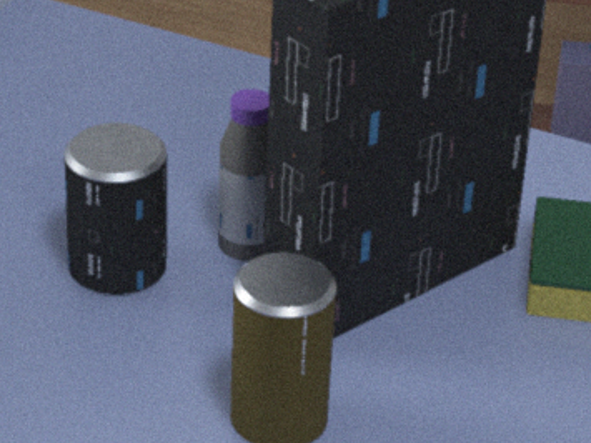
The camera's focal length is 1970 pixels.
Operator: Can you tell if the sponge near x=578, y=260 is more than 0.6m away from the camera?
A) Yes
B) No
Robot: A
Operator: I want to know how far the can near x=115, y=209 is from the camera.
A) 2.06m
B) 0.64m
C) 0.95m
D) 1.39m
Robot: D
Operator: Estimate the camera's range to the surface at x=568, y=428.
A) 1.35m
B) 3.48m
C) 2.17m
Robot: A
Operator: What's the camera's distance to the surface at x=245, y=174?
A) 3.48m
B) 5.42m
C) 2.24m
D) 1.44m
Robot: D
